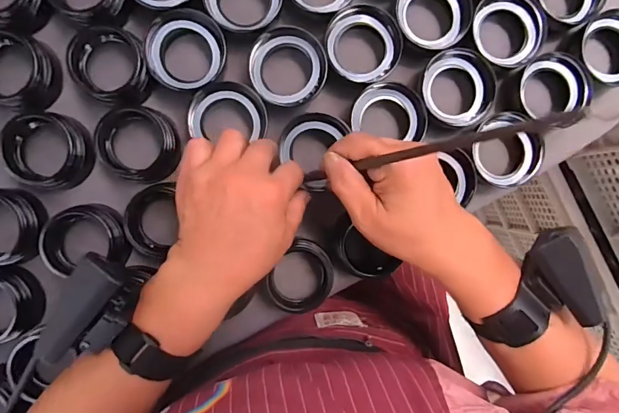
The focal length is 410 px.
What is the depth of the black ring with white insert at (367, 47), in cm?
37.4
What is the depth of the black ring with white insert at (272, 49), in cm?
36.8
